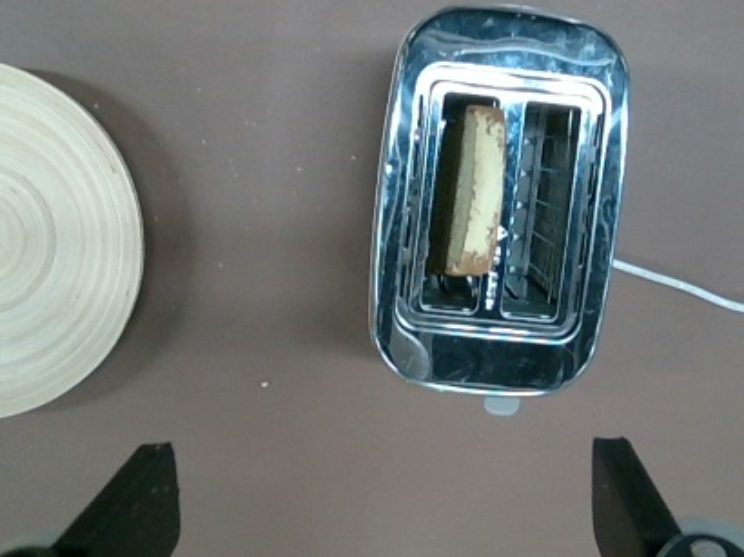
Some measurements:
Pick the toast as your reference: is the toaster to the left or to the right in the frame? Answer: right
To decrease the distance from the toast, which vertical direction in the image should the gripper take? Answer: up
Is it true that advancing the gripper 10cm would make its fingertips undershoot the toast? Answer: yep
